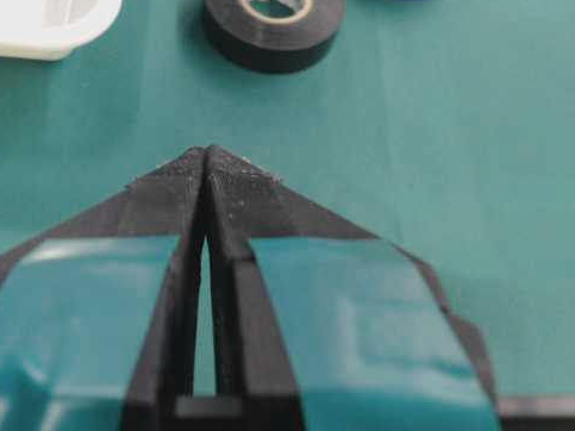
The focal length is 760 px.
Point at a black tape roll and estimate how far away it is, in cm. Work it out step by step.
Location: (256, 41)
Opposite edges: (204, 10), (344, 10)
Size in the image = 344 - 204 = 140 px
True size ~ 6.9 cm
Distance from the camera = focal length * true size / size in the image = 760 * 6.9 / 140 = 37.5 cm
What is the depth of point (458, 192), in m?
0.334
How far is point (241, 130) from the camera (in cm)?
34.1
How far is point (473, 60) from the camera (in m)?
0.380
